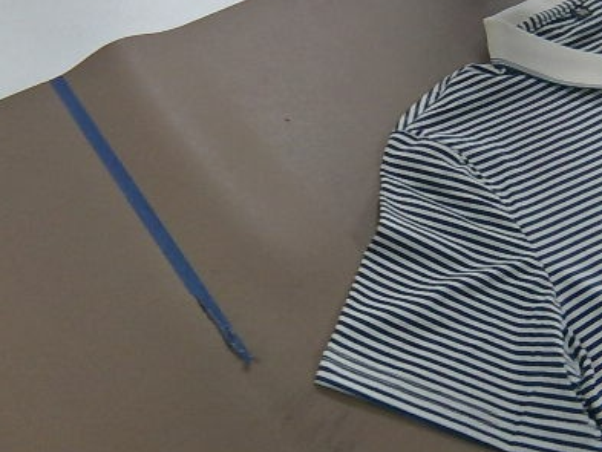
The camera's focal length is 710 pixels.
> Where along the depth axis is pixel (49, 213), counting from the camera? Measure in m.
0.450
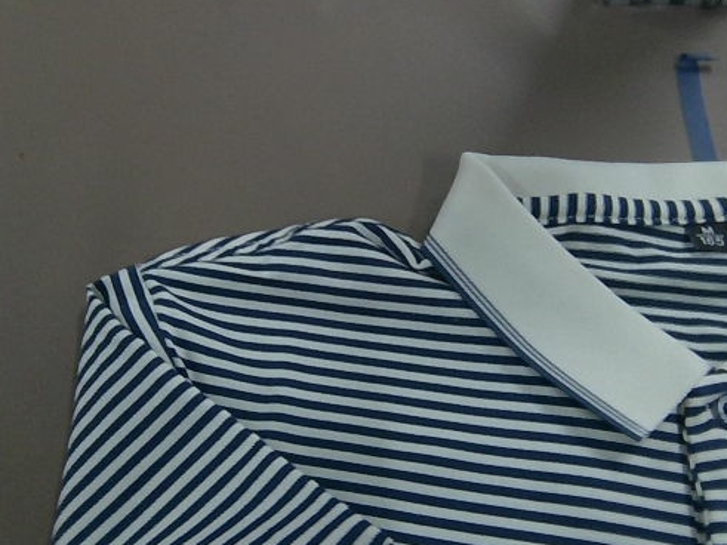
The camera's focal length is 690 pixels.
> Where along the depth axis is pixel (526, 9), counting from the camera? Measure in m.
0.322
